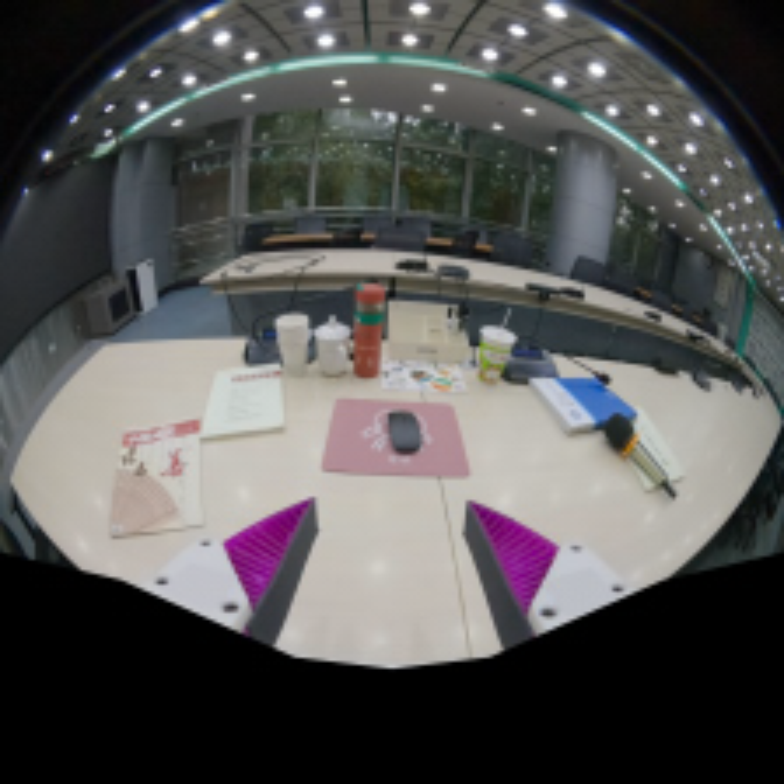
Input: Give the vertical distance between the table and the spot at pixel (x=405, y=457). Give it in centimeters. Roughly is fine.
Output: 0 cm.
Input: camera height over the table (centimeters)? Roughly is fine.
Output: 41 cm.
